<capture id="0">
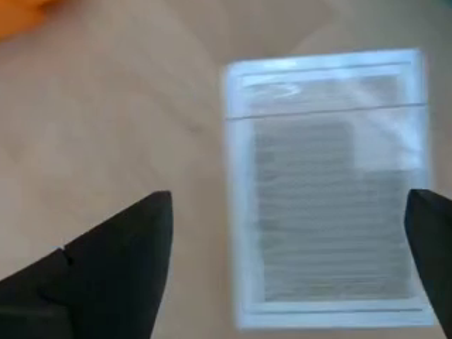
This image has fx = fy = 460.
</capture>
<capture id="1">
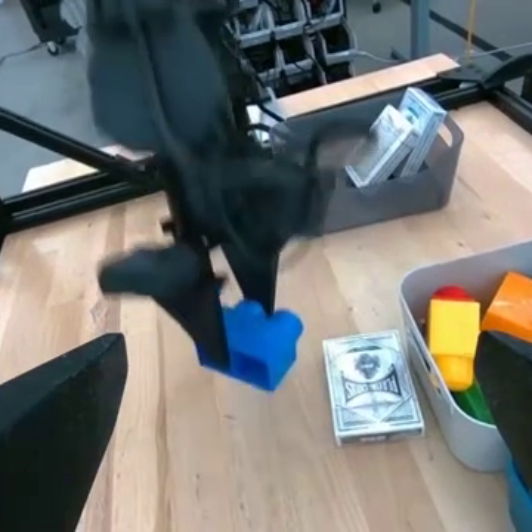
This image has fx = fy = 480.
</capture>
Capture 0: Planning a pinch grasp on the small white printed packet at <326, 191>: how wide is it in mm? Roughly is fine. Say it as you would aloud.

seventy-three millimetres

